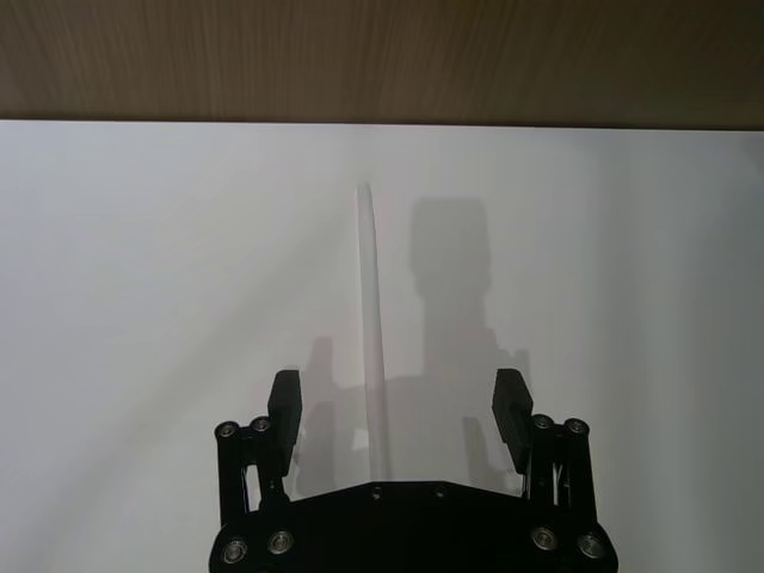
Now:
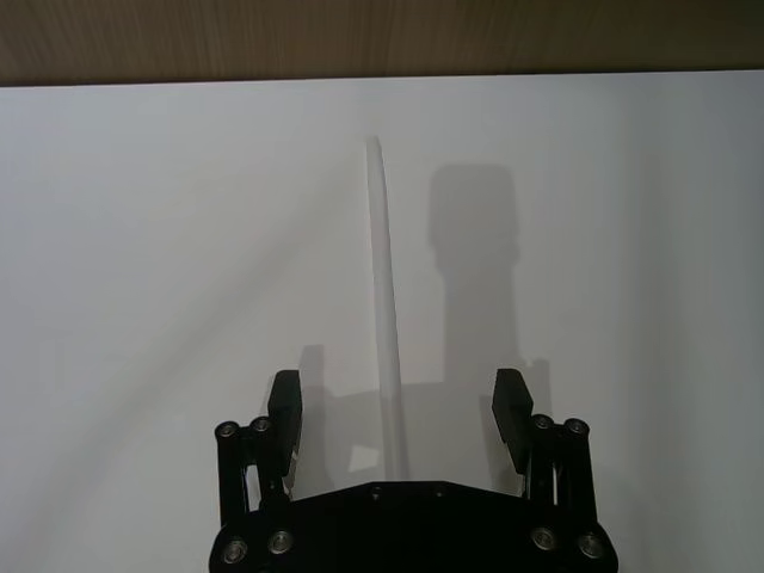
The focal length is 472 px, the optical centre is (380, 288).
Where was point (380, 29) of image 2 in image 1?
[373, 80]
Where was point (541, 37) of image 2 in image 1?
[521, 94]
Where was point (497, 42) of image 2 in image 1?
[480, 96]
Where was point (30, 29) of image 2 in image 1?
[41, 67]
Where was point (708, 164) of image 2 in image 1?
[671, 216]
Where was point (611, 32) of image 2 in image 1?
[584, 92]
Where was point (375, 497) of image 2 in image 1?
on the gripper
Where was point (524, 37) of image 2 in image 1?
[505, 93]
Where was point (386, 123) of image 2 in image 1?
[376, 168]
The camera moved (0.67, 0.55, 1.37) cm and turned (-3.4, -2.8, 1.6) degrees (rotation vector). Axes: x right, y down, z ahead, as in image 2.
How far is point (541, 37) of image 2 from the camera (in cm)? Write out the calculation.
In image 1: (521, 94)
Lens distortion: small
Without the rotation = (521, 94) rotated by (3.4, 2.8, -1.6) degrees = (545, 53)
Parallax in y = 53 - 37 = 16 px
Pixels from centre = 53 - 288 = -235 px
Depth = (focal length * move down - pixels from centre * move ahead) / parallax = (472 * 0.55 - (-235) * 1.37) / 16 = (259.6 - (-321.95)) / 16 = 581.55 / 16 = 36.3 cm
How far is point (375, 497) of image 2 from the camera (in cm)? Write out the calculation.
In image 1: it moves with the camera, so can't triangulate
Depth by eye ≈ 12.1 cm
